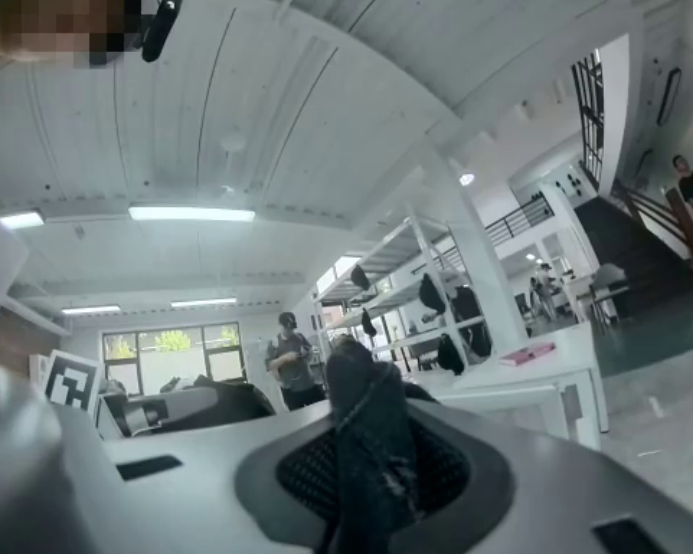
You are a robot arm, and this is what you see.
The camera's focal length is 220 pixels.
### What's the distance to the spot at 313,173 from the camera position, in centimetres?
That's 226 centimetres.

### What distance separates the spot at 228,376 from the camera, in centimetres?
Estimated at 496 centimetres.

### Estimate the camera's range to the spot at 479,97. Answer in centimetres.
143 centimetres, roughly.

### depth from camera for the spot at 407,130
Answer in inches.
Depth: 74 inches.

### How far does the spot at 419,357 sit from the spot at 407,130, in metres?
Just about 2.58 metres.

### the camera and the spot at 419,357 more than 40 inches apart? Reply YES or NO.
YES

